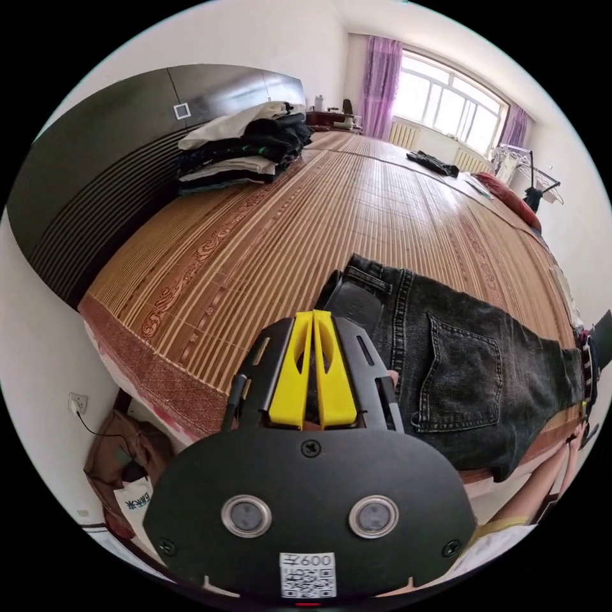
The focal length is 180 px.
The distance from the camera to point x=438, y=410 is 24 centimetres.
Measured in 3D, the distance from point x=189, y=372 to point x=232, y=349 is 10 centimetres.
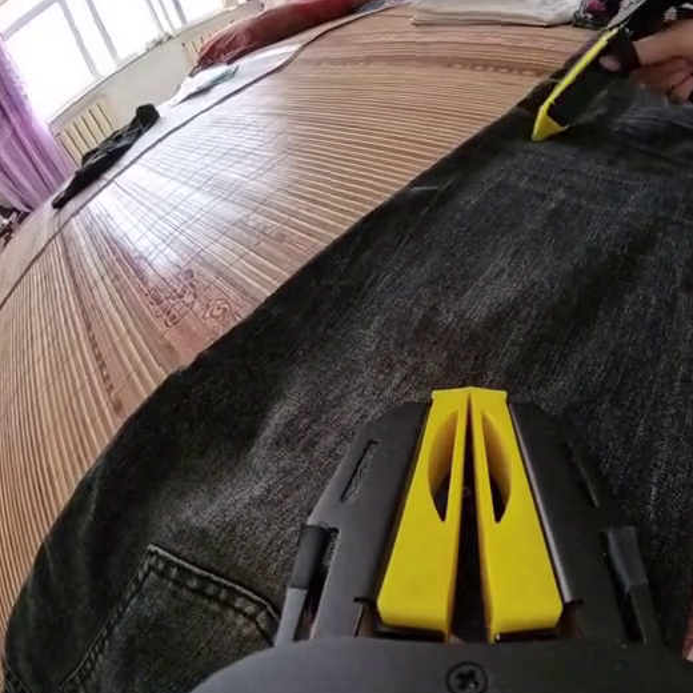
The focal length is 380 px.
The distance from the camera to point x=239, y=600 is 22 centimetres.
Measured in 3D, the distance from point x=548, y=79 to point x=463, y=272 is 48 centimetres.
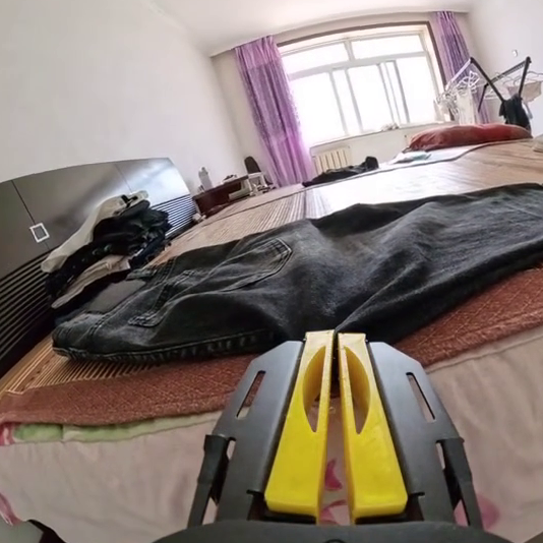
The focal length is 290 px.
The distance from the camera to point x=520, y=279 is 24 centimetres.
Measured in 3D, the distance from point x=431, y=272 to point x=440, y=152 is 206 centimetres.
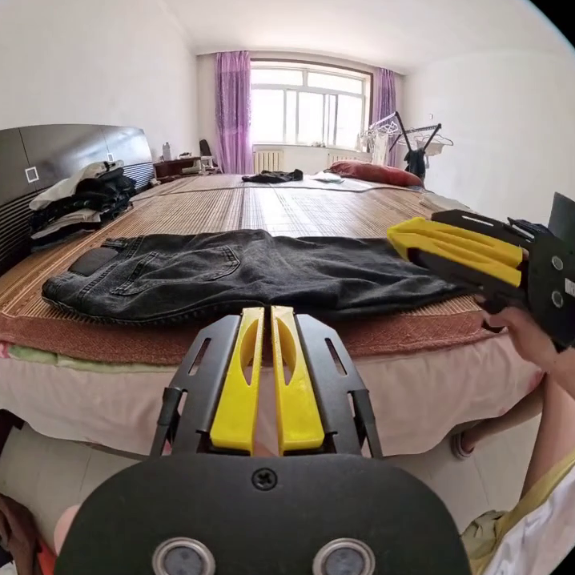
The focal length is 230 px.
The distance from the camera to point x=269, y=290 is 44 centimetres.
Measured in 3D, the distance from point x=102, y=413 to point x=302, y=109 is 659 centimetres.
